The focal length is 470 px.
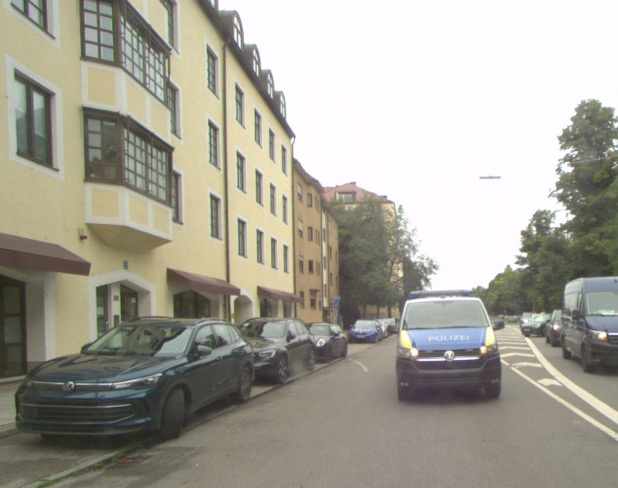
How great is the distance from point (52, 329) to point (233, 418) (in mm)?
6096

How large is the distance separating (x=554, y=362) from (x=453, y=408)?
816 cm

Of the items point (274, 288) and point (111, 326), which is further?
point (274, 288)

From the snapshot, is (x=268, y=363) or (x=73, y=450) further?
(x=268, y=363)

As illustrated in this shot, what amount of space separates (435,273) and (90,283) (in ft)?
171

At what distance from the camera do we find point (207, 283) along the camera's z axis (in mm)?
19646

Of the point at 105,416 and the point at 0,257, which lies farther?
the point at 0,257

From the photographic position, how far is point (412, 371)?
742cm

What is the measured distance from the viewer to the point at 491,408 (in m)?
7.41

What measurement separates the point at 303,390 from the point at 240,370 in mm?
2728

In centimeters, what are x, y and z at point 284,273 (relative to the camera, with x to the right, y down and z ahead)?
(-140, 200, 3218)

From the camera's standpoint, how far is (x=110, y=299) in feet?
49.7

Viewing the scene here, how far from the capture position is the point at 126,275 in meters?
15.5

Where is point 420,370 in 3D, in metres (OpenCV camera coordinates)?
(1.88, 2.10, 7.53)

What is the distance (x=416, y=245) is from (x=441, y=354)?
2181 inches

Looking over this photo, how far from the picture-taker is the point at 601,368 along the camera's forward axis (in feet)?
31.0

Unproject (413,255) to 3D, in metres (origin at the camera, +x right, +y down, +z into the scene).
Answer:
(14.42, 1.33, 63.02)

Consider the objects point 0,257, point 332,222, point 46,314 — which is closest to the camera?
point 0,257

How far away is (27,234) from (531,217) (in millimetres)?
63200

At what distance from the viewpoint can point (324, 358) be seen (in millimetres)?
16195

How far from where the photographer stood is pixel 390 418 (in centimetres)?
716

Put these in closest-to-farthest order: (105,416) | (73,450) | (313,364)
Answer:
(105,416), (73,450), (313,364)

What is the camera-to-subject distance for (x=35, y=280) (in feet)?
40.0
